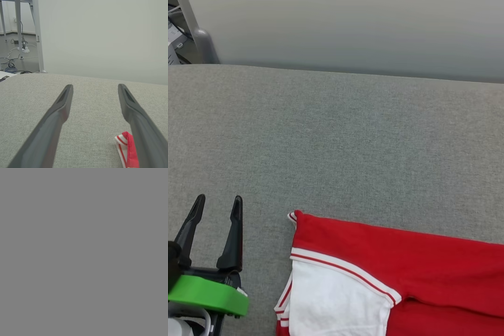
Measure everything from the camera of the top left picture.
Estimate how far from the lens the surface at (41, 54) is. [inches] around 27.5 inches
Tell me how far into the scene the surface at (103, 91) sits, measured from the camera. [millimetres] around 376 millimetres
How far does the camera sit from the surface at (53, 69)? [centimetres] around 74.4 centimetres
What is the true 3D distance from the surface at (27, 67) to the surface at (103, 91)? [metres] around 1.220 metres
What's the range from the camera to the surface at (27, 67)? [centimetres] around 134.2 centimetres
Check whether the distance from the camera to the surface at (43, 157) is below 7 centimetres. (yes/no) yes
